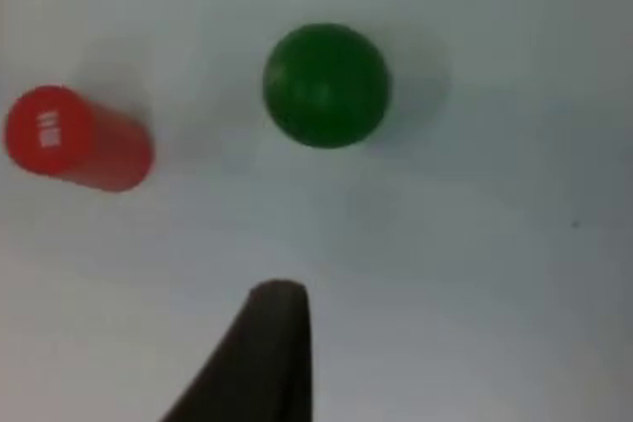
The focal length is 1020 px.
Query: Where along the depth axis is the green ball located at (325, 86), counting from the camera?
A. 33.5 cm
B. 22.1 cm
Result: A
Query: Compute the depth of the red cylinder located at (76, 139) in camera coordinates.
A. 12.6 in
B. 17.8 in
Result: A
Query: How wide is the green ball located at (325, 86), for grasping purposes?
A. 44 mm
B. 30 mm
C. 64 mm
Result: A
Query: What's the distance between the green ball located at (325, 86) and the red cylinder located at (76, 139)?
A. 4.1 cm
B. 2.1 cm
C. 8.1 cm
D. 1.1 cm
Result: C
